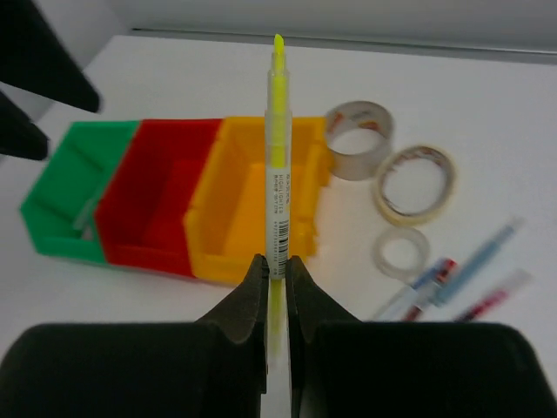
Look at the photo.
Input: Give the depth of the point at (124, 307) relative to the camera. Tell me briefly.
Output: 0.396 meters or so.
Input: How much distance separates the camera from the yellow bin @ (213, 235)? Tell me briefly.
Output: Somewhere near 0.380 meters.
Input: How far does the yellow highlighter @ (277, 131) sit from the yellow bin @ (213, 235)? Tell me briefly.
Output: Straight line: 0.277 meters.
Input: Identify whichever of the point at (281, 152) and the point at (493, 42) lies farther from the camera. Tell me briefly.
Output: The point at (493, 42) is further.
